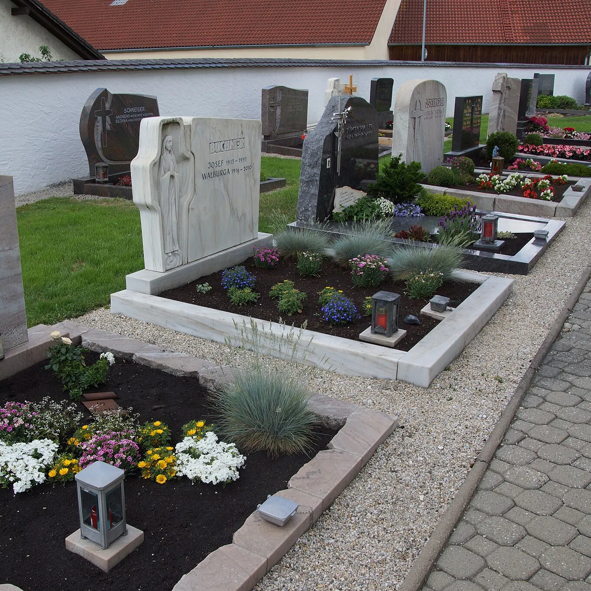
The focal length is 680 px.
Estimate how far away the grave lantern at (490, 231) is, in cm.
830.5
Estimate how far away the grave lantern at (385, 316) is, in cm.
571.5
